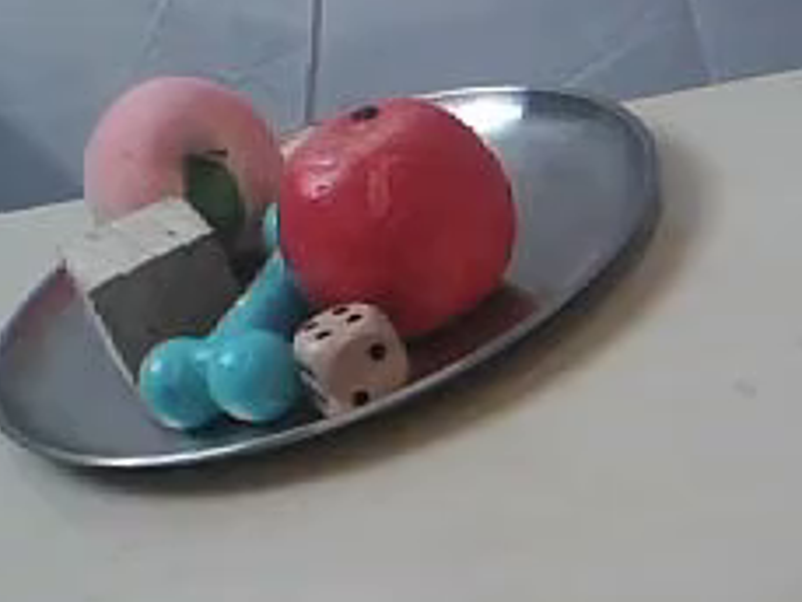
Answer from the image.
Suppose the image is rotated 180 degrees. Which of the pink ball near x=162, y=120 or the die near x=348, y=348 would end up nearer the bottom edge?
the pink ball

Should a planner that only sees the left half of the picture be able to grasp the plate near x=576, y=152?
no

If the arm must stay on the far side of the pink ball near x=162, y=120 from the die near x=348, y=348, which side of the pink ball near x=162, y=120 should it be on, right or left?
left

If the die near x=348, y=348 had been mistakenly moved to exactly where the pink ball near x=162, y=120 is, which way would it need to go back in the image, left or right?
right

